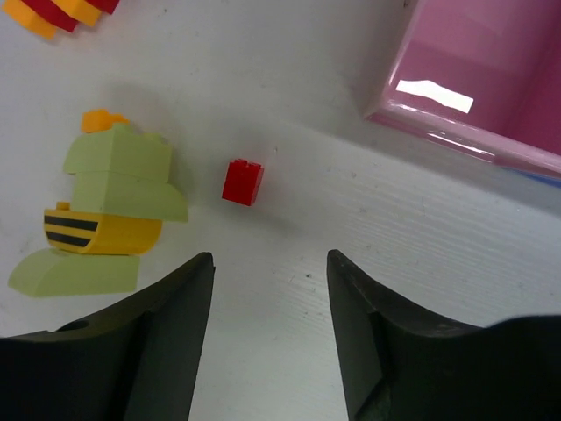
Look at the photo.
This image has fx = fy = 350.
Question: If this photo were printed on thin paper and viewed from the back against a light, which side would the orange lego @ (96,120) be on, right or left?
Answer: right

Question: If this image loads line by line from the bottom up, which of the red lego @ (244,175) or the orange-yellow brick @ (41,30) appears on screen first?
Answer: the red lego

Question: On which side of the orange-yellow brick @ (41,30), right or left as the camera sees it, should a brace go so it doesn't tip when the gripper pulls it sideways?
Answer: right

Question: Which has less clearance from the photo's top edge, the orange-yellow brick @ (41,30) or the orange lego @ (96,120)?
Answer: the orange-yellow brick

Question: As the camera sees it, on which side, right or left, is the red lego @ (244,175) free to be touched without a sideways swipe also catching the orange lego @ (96,120)?
Answer: right

